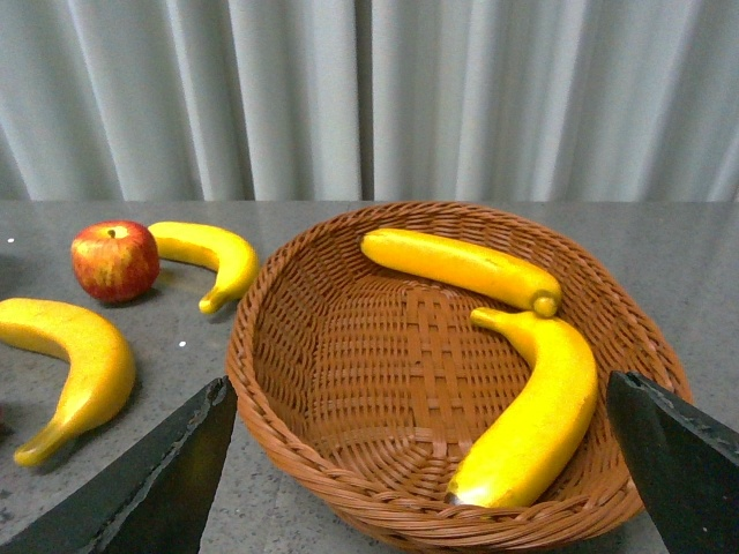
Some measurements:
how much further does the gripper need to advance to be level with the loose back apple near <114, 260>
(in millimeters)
277
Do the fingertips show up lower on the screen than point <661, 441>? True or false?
False.
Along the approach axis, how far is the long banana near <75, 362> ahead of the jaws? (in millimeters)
160
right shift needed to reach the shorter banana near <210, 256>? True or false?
False.
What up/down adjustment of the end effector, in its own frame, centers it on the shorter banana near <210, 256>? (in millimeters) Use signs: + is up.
-136
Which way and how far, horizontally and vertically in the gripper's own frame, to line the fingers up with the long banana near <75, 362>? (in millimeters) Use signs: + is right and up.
(-205, -129)
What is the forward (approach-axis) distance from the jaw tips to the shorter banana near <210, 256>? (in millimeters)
330
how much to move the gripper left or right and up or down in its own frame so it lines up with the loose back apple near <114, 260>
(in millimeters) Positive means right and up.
(-231, -113)
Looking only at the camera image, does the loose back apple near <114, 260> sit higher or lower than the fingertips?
Higher.
